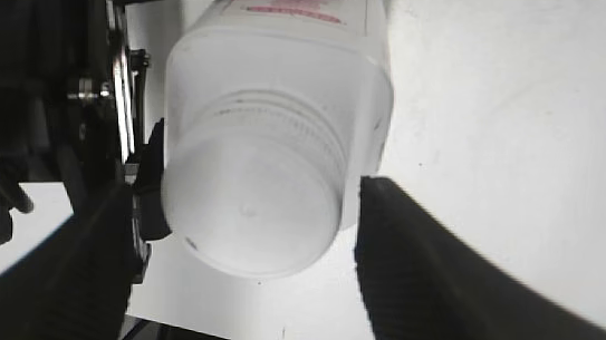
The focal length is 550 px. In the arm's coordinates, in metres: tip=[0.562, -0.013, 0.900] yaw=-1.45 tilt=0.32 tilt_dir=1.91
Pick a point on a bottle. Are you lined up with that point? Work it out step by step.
Bottle: at (279, 89)
Spot straight below the gripper: (246, 220)
Offset right in the picture ≈ 0.001 m
Offset up in the picture ≈ 0.022 m
Picture right, in the arm's axes = (cos(yaw), sin(yaw)) = (cos(-1.45), sin(-1.45)) = (0.121, -0.993)
Picture up, in the arm's axes = (-sin(yaw), cos(yaw)) = (0.993, 0.121)
Move = offset right * picture right + offset up * picture up = 0.001 * (0.121, -0.993) + 0.022 * (0.993, 0.121) = (0.022, 0.002) m
Target = tip + move = (0.562, -0.013) + (0.022, 0.002) = (0.584, -0.011) m
Length of the move = sqrt(0.022^2 + 0.002^2) = 0.022 m
Lined up (within 0.02 m)? 0.022 >= 0.02, so no
